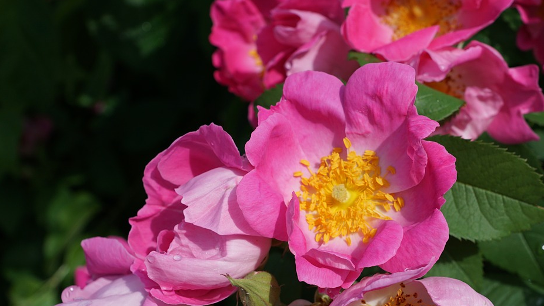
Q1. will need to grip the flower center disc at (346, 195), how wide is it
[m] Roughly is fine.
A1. 0.03 m

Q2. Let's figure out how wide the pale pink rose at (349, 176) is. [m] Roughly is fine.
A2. 0.06 m

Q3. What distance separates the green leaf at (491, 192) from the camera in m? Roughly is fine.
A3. 0.25 m

